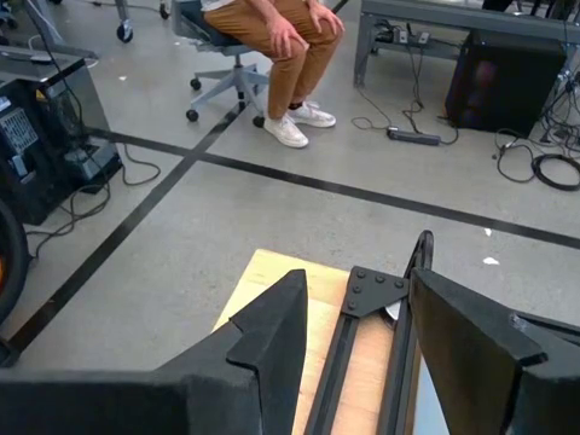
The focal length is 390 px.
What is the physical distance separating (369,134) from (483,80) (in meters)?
0.66

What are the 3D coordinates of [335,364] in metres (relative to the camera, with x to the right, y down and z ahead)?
(0.040, 0.127, 0.335)

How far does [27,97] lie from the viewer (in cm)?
149.1

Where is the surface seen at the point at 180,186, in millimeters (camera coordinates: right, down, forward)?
(-494, -140, 1832)

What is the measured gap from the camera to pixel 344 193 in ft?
5.87

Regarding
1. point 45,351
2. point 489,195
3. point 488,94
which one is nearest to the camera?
point 45,351

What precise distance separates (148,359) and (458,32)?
7.989ft

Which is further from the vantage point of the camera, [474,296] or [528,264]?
[528,264]

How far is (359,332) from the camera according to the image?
362 millimetres

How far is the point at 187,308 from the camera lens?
4.494 ft

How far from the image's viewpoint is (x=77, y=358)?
125.0 centimetres

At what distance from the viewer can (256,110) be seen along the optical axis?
225.2cm

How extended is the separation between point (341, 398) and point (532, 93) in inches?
86.14

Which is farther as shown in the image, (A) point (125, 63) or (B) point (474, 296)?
(A) point (125, 63)

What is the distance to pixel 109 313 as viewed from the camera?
136.2 cm

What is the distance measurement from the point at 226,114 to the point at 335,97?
0.68m

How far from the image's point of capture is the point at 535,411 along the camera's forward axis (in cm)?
5.0

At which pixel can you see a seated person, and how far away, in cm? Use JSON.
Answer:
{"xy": [280, 35], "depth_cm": 154.3}
